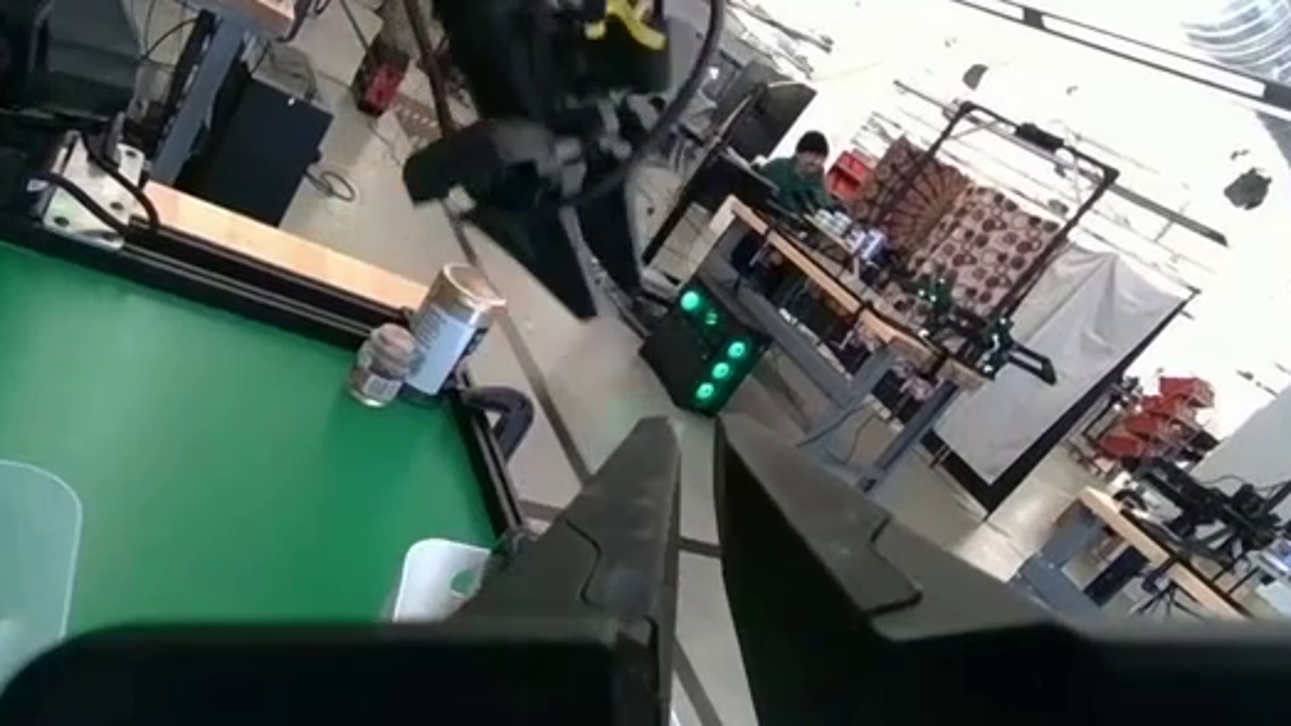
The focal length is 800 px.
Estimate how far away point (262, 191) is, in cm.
229.4
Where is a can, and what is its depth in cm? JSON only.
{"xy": [450, 322], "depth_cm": 64.6}
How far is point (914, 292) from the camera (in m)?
3.609
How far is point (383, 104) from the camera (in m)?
4.757
